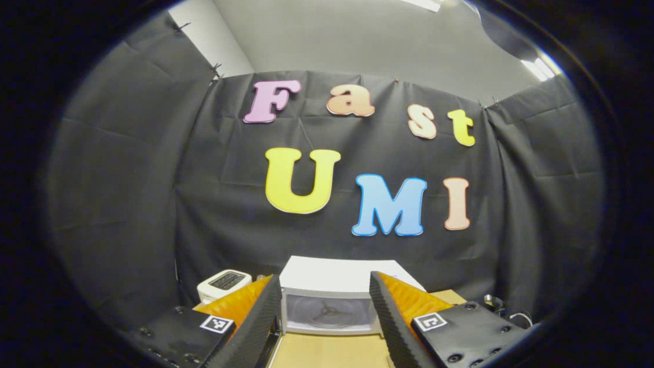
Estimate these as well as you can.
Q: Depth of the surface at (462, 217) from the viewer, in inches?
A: about 32.2in
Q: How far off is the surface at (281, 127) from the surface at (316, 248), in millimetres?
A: about 701mm
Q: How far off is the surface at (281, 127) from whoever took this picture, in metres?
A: about 0.906m
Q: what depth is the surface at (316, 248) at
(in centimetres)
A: about 79.9cm
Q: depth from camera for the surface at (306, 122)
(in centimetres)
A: about 91.6cm
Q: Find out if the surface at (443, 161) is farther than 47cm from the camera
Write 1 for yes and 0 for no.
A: 1
